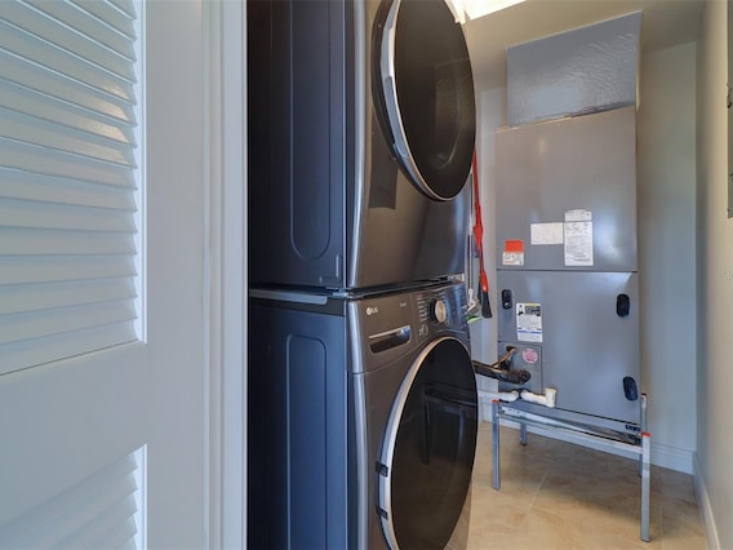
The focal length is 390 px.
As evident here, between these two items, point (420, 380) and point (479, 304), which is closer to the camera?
point (420, 380)

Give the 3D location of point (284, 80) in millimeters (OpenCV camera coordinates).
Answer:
(-173, -408, 815)

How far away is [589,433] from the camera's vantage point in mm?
1823

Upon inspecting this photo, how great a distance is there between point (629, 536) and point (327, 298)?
1.83m

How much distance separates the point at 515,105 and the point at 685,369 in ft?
5.53

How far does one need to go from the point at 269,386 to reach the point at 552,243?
64.0 inches

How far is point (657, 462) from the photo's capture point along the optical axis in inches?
87.9

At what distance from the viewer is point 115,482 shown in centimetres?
41

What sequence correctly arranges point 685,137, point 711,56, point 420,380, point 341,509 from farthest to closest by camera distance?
point 685,137, point 711,56, point 420,380, point 341,509

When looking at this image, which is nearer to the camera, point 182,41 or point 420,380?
point 182,41

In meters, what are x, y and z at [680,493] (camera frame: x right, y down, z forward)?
(1.55, 1.08, 1.97)

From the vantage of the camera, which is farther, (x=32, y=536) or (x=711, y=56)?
(x=711, y=56)

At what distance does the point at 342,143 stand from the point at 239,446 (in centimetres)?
55

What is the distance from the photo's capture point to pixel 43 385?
33 centimetres

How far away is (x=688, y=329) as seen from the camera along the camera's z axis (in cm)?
214

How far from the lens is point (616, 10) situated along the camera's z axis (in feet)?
5.89

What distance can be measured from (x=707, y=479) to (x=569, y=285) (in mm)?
990

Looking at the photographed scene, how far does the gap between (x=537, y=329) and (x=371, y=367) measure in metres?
1.52

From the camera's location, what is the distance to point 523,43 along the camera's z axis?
81.0 inches

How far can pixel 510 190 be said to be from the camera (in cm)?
205

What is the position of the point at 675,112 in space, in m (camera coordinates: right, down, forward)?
(1.65, -0.87, 2.14)

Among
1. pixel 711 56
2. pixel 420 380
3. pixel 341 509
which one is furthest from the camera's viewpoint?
pixel 711 56

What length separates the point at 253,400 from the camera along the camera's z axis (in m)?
0.89
